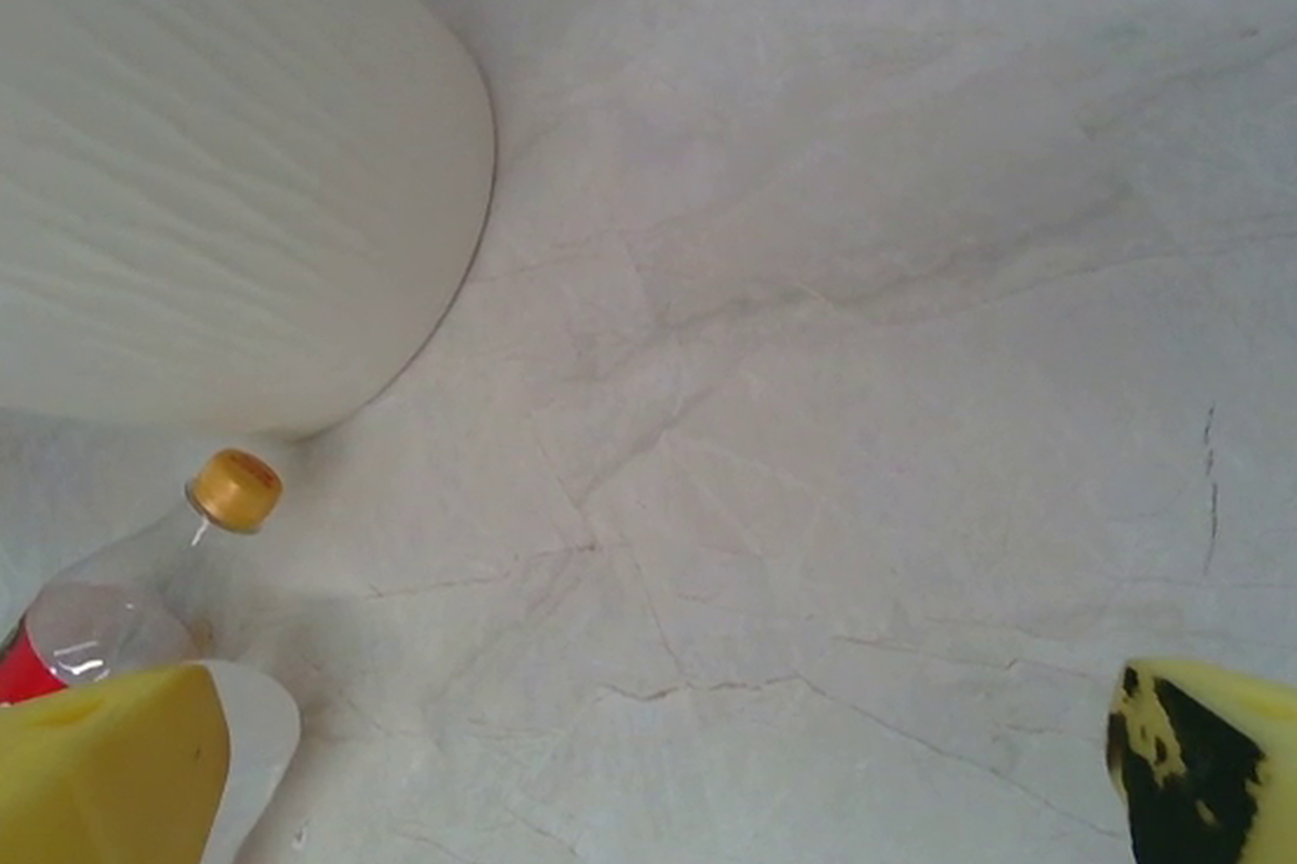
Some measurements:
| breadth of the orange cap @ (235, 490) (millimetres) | 32 |
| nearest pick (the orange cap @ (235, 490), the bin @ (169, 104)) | bin |
